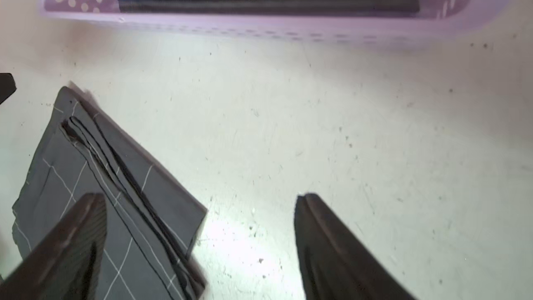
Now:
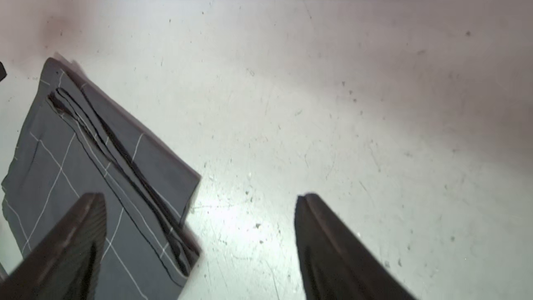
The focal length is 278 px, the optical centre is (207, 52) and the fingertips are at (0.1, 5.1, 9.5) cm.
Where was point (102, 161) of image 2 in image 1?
[112, 191]
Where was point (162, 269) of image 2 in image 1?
[168, 298]
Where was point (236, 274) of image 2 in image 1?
out of view
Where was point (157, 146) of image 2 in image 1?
[166, 178]
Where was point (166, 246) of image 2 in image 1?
[173, 277]
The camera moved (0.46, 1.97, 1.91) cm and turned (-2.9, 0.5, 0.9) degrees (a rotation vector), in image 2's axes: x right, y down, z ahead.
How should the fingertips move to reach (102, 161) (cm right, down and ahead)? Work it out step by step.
Match in image 1: (112, 191)
Lens distortion: small, but non-square pixels can throw off triangulation
Depth ≈ 26.3 cm
Right of the camera ≈ -10.0 cm
Down from the camera ≈ 9.7 cm
From the fingertips = (right, down, depth) − fingertips = (-10.0, 9.7, 26.3) − (0.1, 5.1, 9.5) = (-10.1, 4.6, 16.8) cm
Would closing now pinch that exact spot? no
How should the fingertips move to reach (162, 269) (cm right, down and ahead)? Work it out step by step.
Match in image 1: (168, 298)
Lens distortion: small, but non-square pixels can throw off triangulation
Depth ≈ 21.2 cm
Right of the camera ≈ -3.4 cm
Down from the camera ≈ 15.5 cm
From the fingertips = (right, down, depth) − fingertips = (-3.4, 15.5, 21.2) − (0.1, 5.1, 9.5) = (-3.5, 10.4, 11.7) cm
Would closing now pinch that exact spot? no
